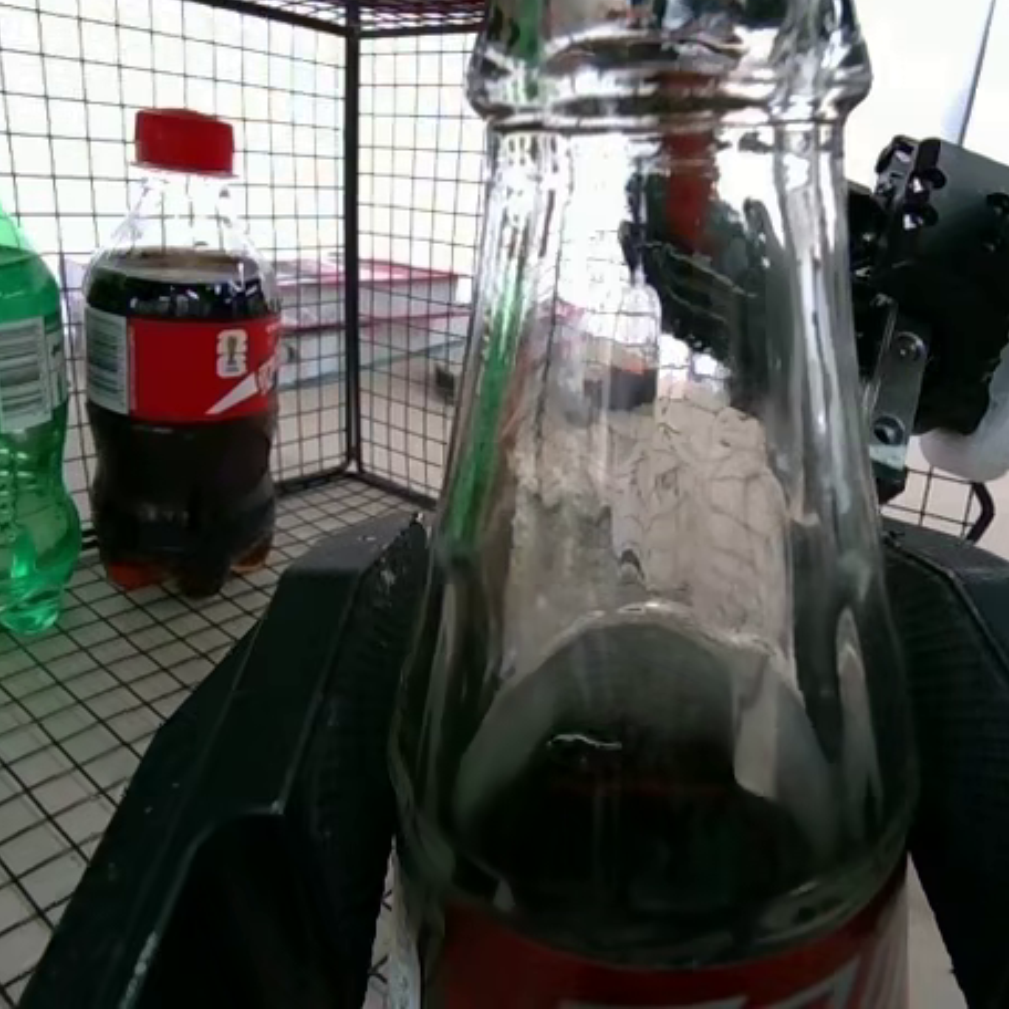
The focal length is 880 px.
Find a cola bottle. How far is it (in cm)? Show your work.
Position in the image: (180, 288)
Edge pixels: (181, 111), (181, 587)
Size in the image = 587 − 111 = 476 px
Actual size ≈ 16.3 cm
Distance = focal length × actual size ÷ size in the image = 880 × 16.3 ÷ 476 = 30.1 cm
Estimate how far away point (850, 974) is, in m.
0.07
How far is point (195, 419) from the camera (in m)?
0.30
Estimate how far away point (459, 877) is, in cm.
6.5
